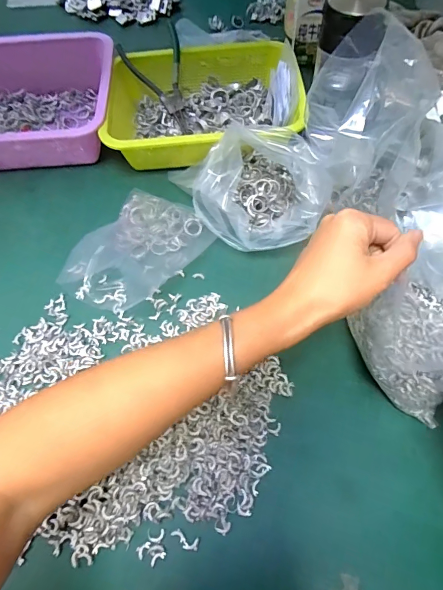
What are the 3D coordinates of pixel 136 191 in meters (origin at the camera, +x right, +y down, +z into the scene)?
(-0.115, -0.139, 0.532)

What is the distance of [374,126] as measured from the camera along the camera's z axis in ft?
1.480

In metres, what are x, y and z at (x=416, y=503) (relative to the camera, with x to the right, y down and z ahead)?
(0.169, 0.181, 0.342)

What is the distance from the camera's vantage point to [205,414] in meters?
0.385

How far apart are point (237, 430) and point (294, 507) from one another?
82mm

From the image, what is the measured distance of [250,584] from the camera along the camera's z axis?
33.0 centimetres

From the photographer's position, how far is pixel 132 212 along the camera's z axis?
1.622 ft

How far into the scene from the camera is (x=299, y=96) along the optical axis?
509 mm

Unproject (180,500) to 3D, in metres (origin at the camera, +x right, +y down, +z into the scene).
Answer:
(-0.037, 0.185, 0.357)

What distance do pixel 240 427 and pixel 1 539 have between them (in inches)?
8.46

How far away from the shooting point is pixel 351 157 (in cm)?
47.4

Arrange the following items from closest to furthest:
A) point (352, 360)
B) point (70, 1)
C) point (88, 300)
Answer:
1. point (352, 360)
2. point (88, 300)
3. point (70, 1)

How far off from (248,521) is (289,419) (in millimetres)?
98

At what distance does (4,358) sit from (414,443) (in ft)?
1.406

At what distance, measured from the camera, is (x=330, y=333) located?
422 millimetres

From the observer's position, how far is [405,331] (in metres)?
0.344

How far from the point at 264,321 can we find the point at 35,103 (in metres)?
0.567

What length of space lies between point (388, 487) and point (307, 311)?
20.8cm

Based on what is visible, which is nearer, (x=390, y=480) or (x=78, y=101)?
(x=390, y=480)

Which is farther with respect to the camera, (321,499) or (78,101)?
(78,101)

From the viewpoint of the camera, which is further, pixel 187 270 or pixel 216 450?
pixel 187 270

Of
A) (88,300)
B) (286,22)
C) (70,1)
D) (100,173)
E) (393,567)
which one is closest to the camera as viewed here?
(393,567)

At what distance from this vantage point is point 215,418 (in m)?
0.383
